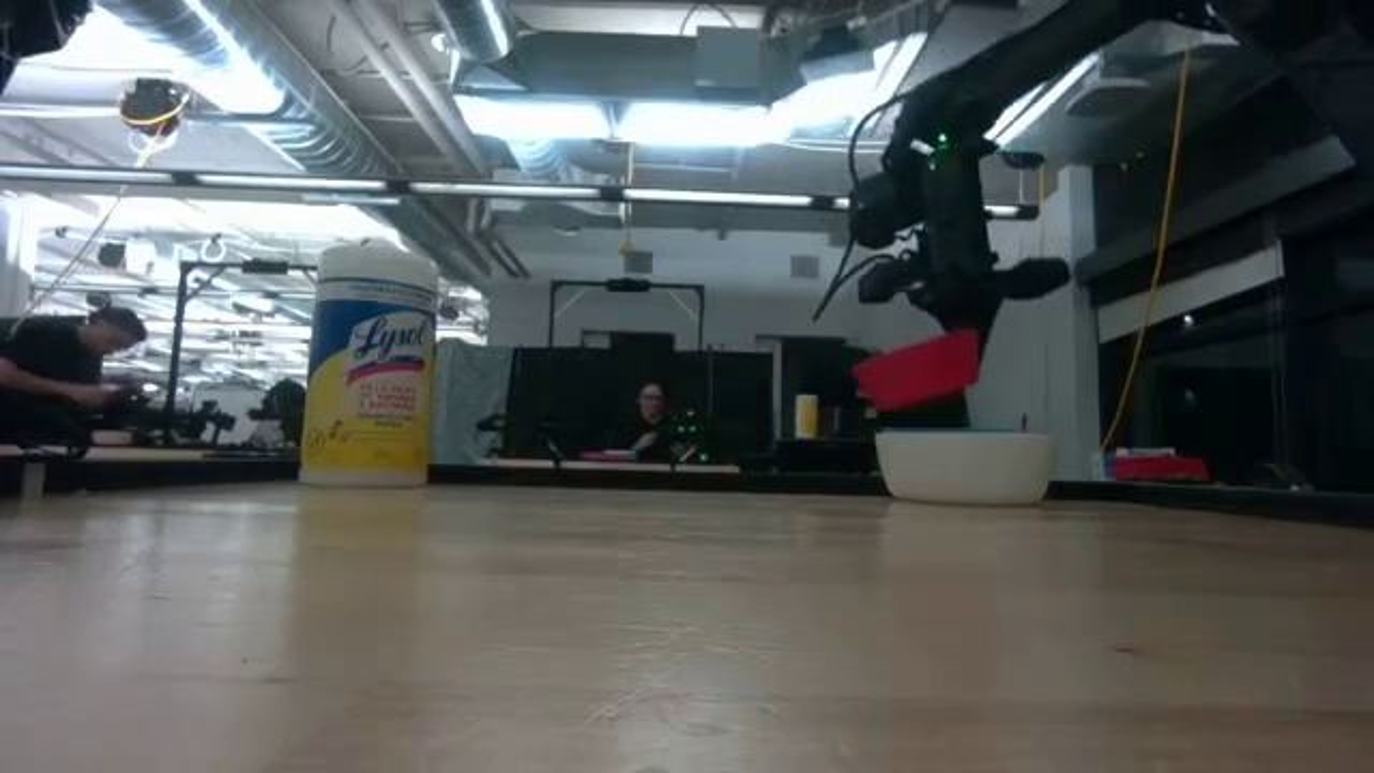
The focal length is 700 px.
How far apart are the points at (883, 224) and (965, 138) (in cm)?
10.8
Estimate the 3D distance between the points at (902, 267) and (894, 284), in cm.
1.9
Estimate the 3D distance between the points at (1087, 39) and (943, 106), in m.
0.121
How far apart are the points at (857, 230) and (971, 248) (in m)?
0.131
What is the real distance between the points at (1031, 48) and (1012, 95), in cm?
4.4
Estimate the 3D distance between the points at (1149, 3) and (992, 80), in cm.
12.2
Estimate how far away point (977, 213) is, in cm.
64.3
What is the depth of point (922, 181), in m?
0.669
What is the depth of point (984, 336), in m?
0.639
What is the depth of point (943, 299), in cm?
63.7
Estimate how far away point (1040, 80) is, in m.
0.622
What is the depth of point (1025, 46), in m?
0.608
